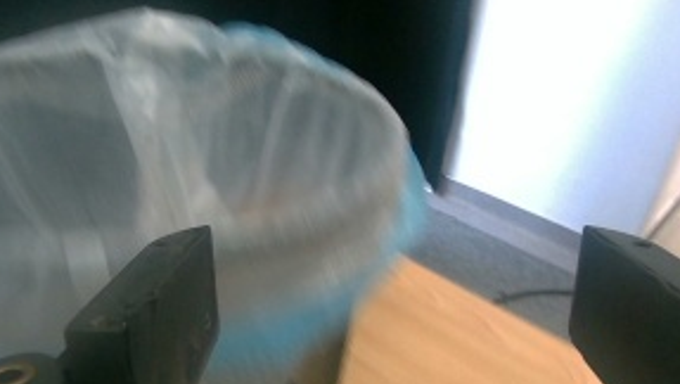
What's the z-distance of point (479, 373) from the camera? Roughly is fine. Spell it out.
Forty-six centimetres
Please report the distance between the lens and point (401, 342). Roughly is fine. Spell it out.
Forty-nine centimetres
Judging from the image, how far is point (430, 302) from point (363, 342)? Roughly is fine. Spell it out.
Ten centimetres
